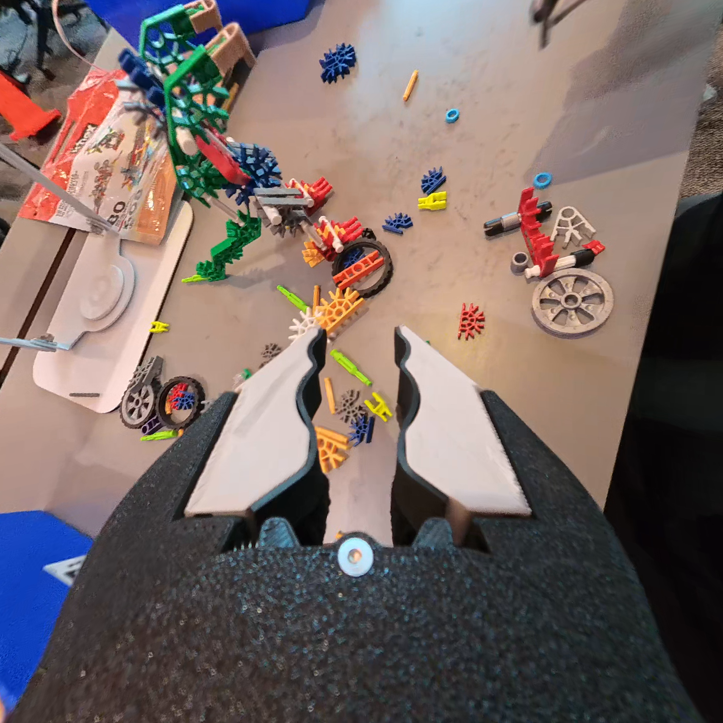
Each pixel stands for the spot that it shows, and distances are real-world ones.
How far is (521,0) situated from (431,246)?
208mm

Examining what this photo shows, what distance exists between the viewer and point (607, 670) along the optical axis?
0.040m

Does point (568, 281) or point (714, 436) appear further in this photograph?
point (568, 281)

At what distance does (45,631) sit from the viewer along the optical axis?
6.12 inches

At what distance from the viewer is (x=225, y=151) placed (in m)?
0.173

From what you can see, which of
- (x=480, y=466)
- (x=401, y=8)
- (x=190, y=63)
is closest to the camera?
(x=480, y=466)

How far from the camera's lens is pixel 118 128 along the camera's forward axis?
390 millimetres

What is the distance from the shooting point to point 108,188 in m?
0.375

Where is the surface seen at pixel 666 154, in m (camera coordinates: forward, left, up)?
(0.175, -0.176, 0.119)

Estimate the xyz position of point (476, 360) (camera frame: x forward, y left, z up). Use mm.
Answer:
(186, -71, 1)

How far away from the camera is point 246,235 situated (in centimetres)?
22.2

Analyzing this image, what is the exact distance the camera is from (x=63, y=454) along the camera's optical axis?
29.8 cm

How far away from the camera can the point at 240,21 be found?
0.340 m

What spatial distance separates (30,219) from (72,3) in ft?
12.832

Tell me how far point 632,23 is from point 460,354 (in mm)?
244

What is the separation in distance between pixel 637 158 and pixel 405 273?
0.148 m

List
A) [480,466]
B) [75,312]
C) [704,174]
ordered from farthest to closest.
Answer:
[704,174] > [75,312] > [480,466]

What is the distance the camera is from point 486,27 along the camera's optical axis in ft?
0.782

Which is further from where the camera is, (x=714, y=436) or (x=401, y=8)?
(x=401, y=8)

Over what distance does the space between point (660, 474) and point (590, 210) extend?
0.149 metres

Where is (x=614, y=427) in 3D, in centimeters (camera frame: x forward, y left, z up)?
(15.5, -12.9, -3.3)

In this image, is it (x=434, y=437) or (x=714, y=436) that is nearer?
(x=434, y=437)

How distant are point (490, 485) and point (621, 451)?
0.140m
